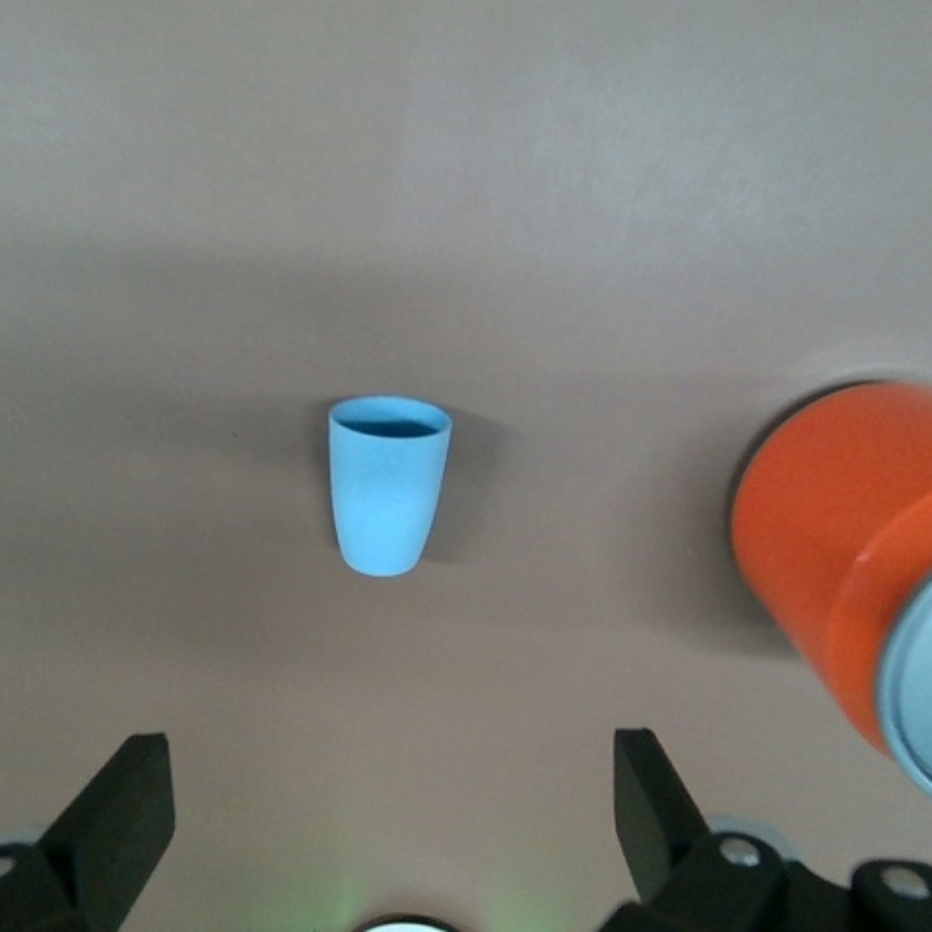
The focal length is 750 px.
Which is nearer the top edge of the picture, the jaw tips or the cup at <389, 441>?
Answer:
the cup at <389, 441>
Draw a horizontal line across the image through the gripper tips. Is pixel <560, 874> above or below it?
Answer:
below
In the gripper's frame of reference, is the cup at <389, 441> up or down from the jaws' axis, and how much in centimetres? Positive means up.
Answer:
+4.2
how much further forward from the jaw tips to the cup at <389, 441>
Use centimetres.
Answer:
30.0
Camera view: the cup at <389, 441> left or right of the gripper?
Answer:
left
